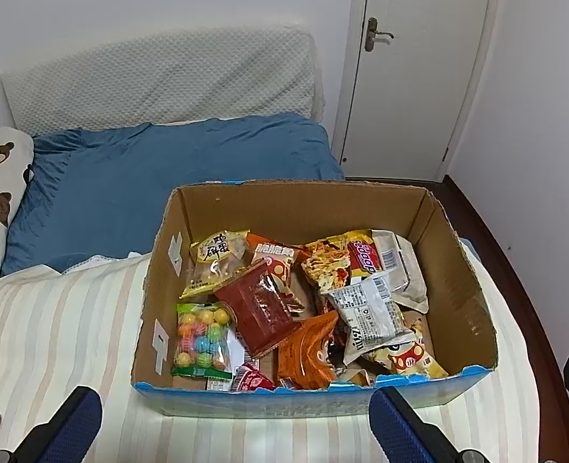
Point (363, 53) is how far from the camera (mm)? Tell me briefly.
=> Point (363, 53) is at a depth of 1532 millimetres.
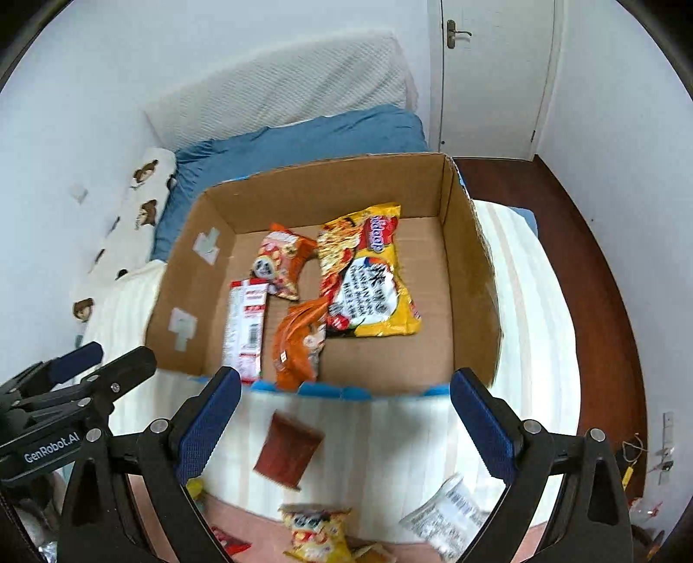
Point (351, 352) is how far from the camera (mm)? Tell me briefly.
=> Point (351, 352) is at a depth of 302 millimetres.
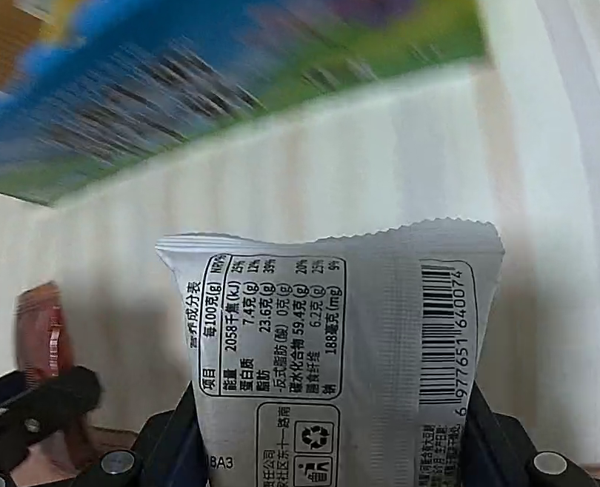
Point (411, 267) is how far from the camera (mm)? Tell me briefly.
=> Point (411, 267) is at a depth of 92 millimetres.
